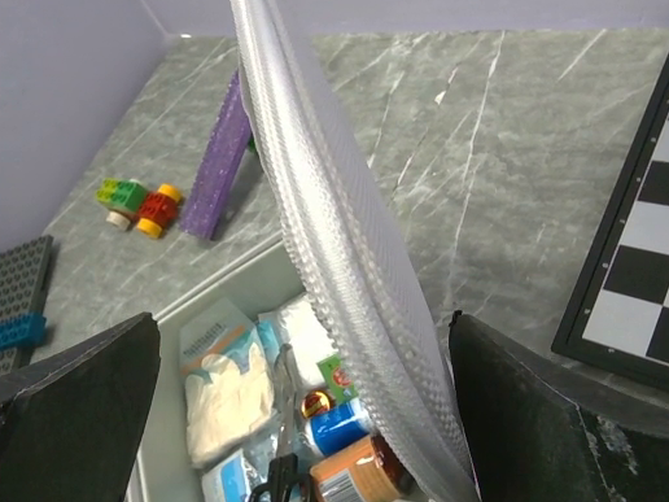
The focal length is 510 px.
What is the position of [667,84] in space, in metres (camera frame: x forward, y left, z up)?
(0.392, -0.252, 0.126)

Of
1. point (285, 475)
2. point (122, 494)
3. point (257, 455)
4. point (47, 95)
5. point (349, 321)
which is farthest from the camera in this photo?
point (47, 95)

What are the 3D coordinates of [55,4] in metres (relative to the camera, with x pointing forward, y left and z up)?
(0.713, 0.395, 0.348)

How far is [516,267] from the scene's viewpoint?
0.394 metres

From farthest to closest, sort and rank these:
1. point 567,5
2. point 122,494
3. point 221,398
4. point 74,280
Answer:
1. point 74,280
2. point 567,5
3. point 221,398
4. point 122,494

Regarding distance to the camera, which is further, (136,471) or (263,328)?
(263,328)

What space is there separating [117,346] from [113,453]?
0.080 feet

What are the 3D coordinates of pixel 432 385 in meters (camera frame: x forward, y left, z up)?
(0.106, -0.020, -0.028)

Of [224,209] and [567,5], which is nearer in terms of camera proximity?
[567,5]

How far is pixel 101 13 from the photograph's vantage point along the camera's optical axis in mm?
767

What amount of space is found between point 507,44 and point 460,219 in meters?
0.203

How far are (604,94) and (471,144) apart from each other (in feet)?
0.377

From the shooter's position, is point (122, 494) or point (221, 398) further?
point (221, 398)

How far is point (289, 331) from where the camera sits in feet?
1.400

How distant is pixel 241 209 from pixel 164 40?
466 mm

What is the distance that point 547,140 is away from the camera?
1.435 feet

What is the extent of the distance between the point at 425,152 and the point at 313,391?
247mm

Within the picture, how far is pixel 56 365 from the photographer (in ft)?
0.331

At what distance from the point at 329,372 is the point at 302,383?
3.0 cm

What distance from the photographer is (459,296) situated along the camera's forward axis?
0.402 meters

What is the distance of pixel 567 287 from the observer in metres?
0.371

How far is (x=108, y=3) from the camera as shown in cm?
77.1

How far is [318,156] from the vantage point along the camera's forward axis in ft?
0.327
